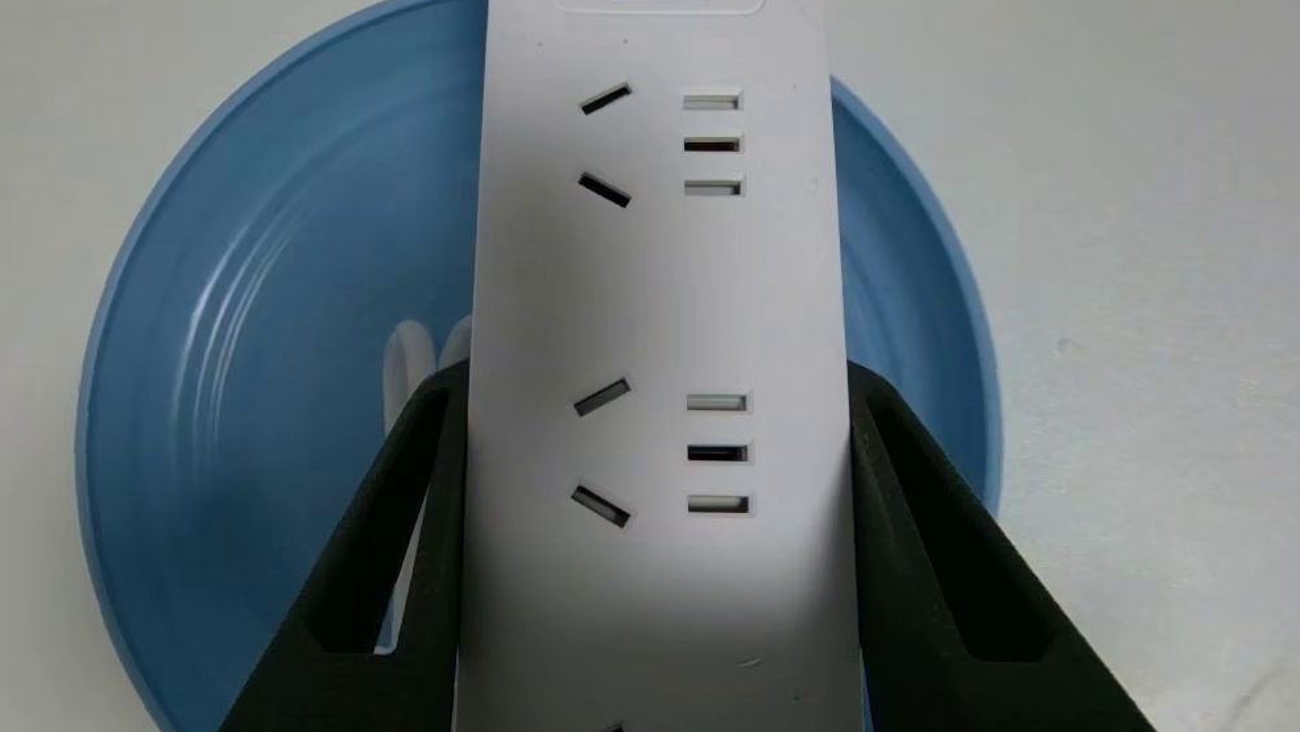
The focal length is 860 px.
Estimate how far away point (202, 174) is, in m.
0.207
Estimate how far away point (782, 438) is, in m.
0.113
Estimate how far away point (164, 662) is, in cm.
19.3
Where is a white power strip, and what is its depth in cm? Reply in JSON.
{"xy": [661, 707], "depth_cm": 10.6}
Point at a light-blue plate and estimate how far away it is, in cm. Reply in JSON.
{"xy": [303, 232], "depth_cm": 21.8}
